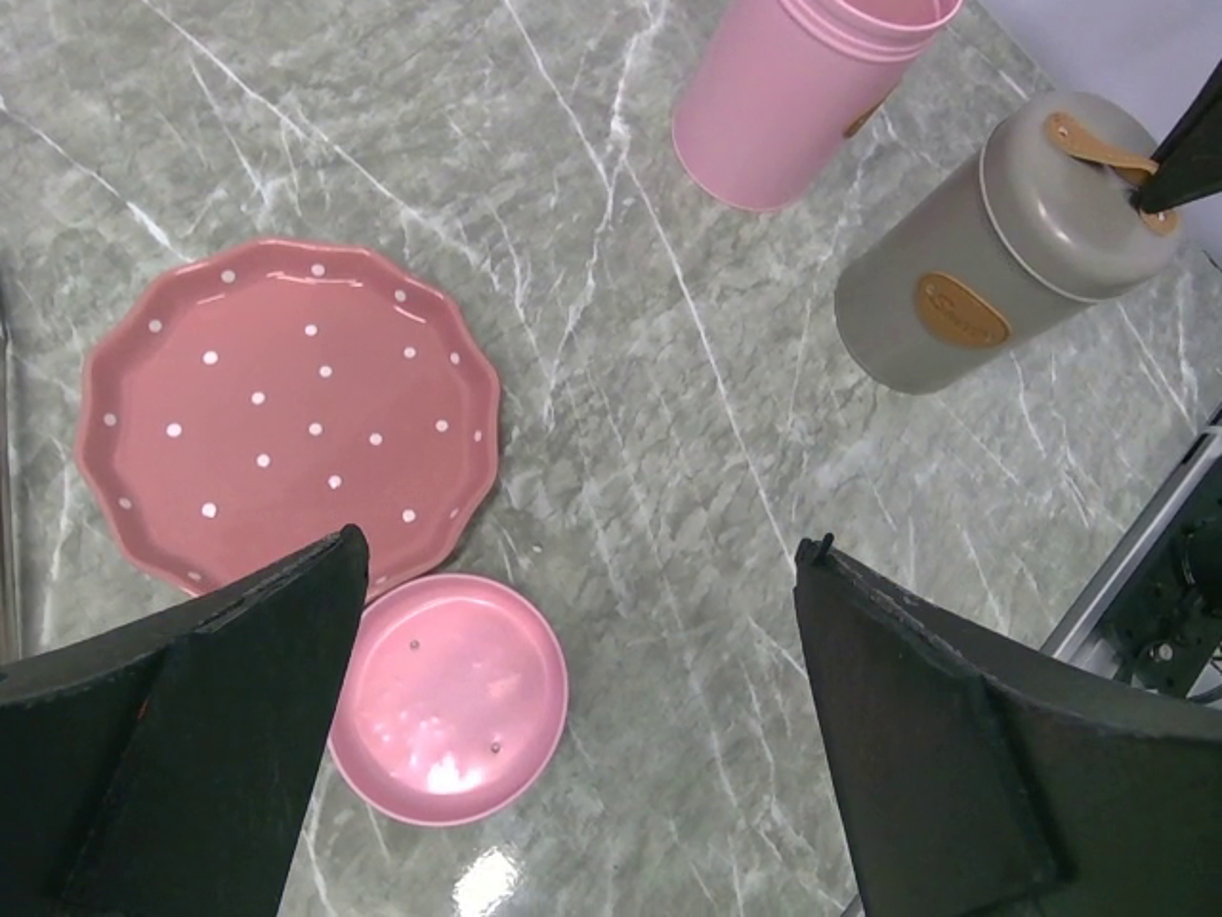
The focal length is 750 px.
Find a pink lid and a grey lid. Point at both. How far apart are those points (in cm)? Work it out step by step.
Pink lid: pixel (451, 707), depth ≈ 36.3 cm
Grey lid: pixel (1062, 211), depth ≈ 35.0 cm
Offset in the image plane ≈ 37.6 cm
Depth offset = 36.3 - 35.0 = 1.3 cm
Distance = √(offset in the image plane² + depth offset²) = √(37.6² + 1.3²) = 37.6 cm
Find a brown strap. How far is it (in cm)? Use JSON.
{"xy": [1072, 138], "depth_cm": 35.7}
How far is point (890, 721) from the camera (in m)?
0.098
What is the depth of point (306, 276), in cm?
39.8
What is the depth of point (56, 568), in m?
0.343
